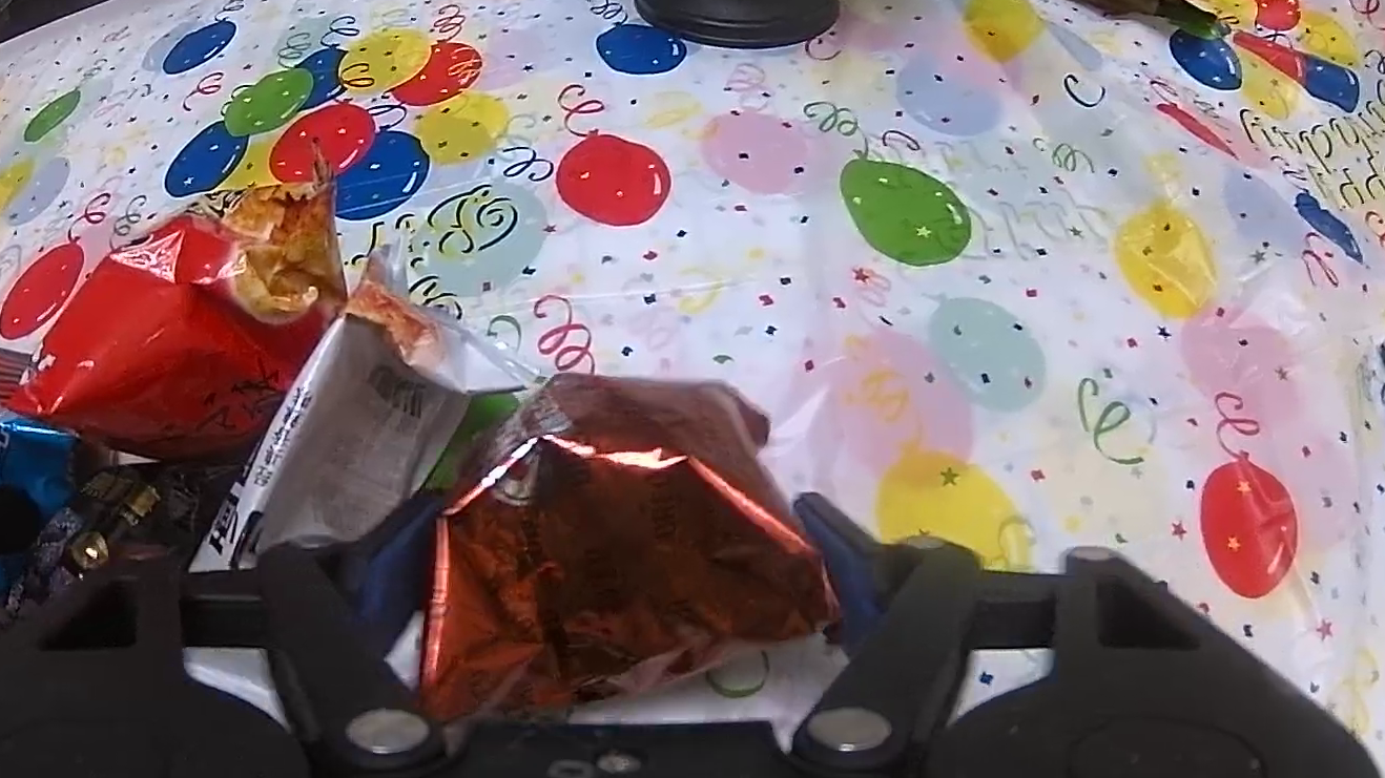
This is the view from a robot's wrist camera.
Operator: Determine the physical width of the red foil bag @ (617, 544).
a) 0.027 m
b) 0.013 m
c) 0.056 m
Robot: c
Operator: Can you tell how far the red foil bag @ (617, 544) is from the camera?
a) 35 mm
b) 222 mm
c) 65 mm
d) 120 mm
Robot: d
